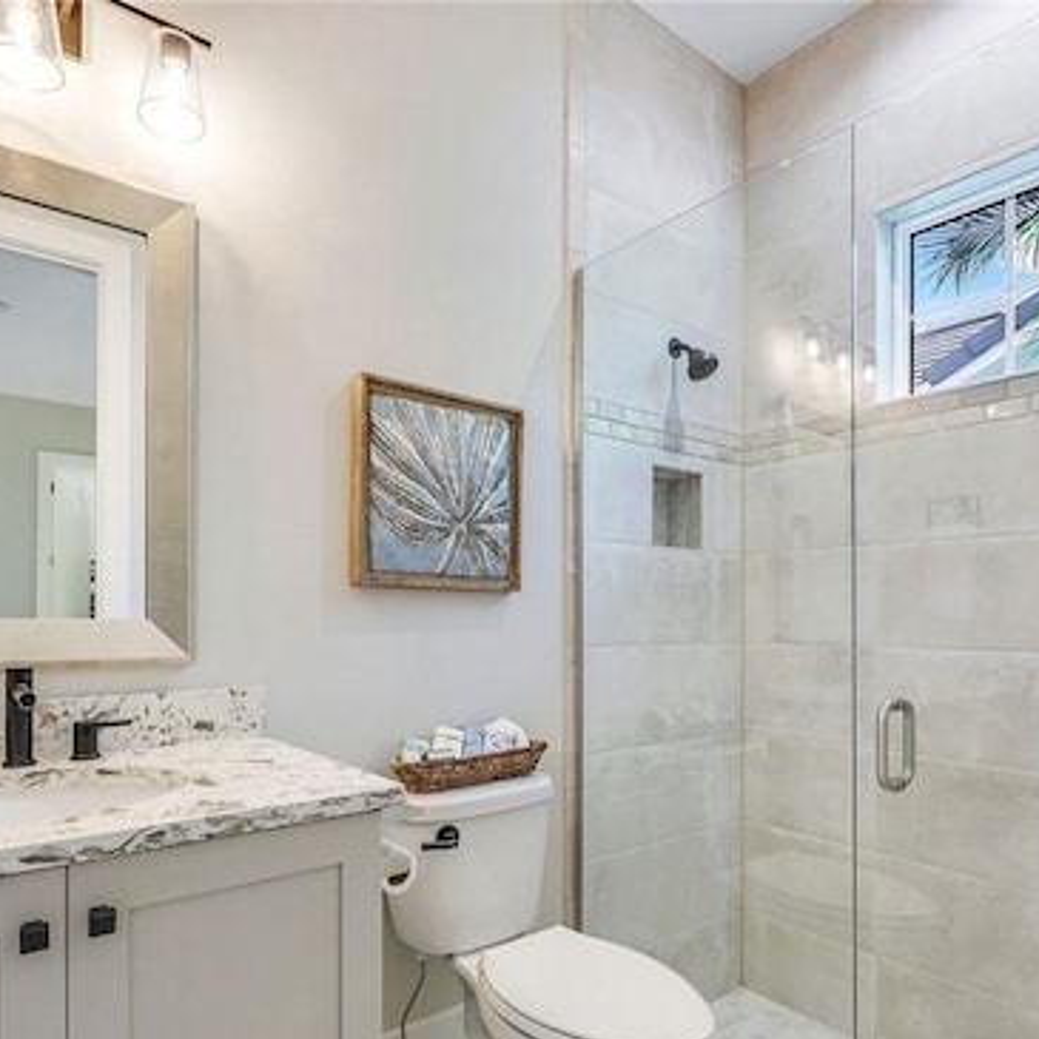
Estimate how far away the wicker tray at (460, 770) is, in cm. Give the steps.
Edges: (392, 773), (546, 751)
Actual size ≈ 33.1 cm
Size in pixels = √((546 − 392)² + (773 − 751)²) = 156 px
Focal length ≈ 800 px
Distance = focal length × actual size / size in pixels = 800 × 33.1 / 156 = 169.7 cm
